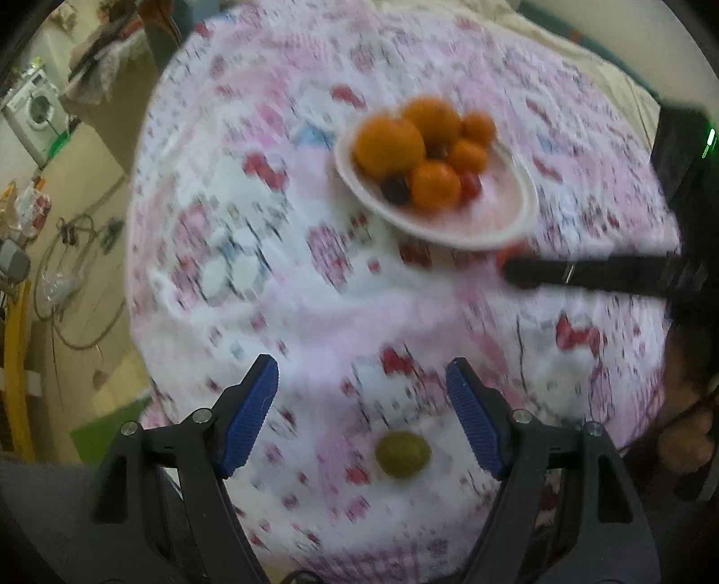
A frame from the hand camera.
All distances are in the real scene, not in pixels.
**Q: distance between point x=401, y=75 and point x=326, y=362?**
14.2 inches

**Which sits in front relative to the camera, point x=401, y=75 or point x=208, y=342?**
point x=208, y=342

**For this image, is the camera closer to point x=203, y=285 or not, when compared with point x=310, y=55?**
yes

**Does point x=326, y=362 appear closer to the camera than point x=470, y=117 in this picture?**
yes

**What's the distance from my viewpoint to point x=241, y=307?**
6.5 inches

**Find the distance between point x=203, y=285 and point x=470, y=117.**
11.4 inches

